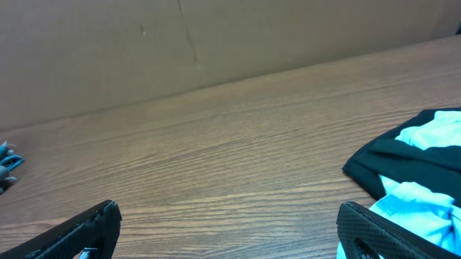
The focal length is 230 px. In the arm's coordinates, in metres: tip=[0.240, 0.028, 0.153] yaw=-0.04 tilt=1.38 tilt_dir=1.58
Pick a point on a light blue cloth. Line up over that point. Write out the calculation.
Light blue cloth: at (412, 214)
Spot straight below the gripper: below the image
Error right in the image: about 0.137 m
Error up in the image: about 0.070 m
Image right, in the arm's axes = (cos(yaw), sin(yaw)) = (cos(-0.04), sin(-0.04)) = (0.999, -0.040)
Image up, in the arm's axes = (-sin(yaw), cos(yaw)) = (0.040, 0.999)
Move = error right * image right + error up * image up = 0.137 * (0.999, -0.040) + 0.070 * (0.040, 0.999) = (0.140, 0.064) m
Target = tip + move = (0.240, 0.028) + (0.140, 0.064) = (0.380, 0.092) m
Distance to move = sqrt(0.140^2 + 0.064^2) = 0.154 m
Already lined up (within 0.02 m)? 0.154 >= 0.02, so no
